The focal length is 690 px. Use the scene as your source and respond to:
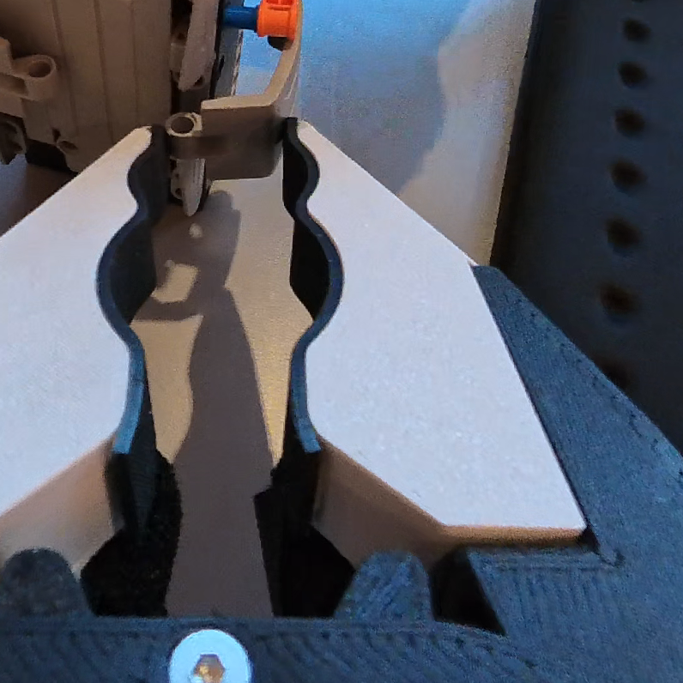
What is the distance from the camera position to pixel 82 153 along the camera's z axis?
0.16 metres

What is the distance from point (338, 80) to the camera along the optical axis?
0.750ft

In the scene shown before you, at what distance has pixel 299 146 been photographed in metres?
0.12

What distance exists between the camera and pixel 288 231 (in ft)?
0.67

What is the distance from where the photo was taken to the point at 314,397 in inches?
3.12

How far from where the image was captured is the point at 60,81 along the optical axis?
0.13m

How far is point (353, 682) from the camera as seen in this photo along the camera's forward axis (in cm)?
5.7
